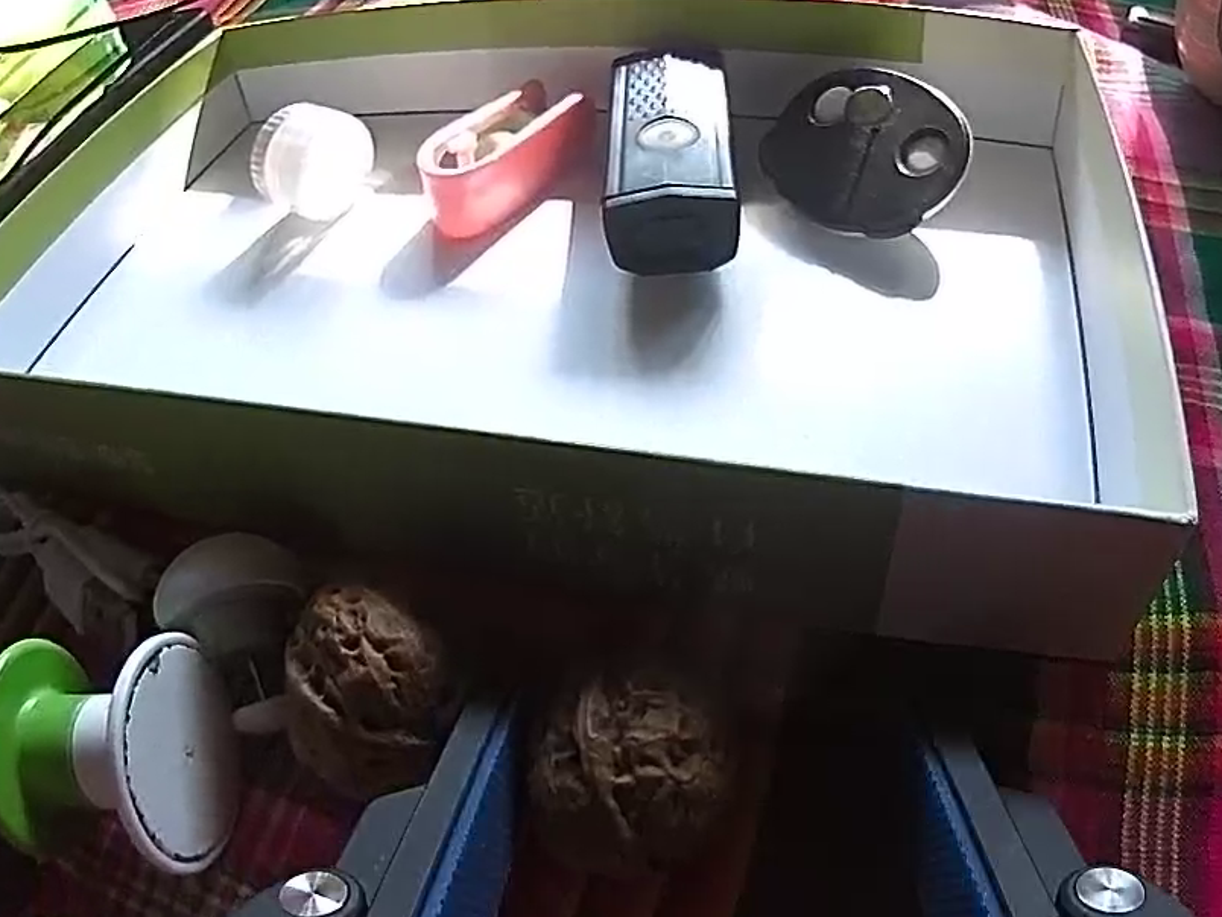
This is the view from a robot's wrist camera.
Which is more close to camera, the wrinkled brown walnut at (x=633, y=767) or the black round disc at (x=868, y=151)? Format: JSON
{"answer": "wrinkled brown walnut"}

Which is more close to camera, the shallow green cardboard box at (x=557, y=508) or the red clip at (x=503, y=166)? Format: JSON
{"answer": "shallow green cardboard box"}

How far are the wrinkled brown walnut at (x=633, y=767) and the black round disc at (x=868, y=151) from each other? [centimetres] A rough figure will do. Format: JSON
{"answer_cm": 14}

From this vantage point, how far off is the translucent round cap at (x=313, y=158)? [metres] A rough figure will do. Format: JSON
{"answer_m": 0.20}

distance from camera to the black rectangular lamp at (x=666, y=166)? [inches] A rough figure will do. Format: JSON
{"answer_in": 7}

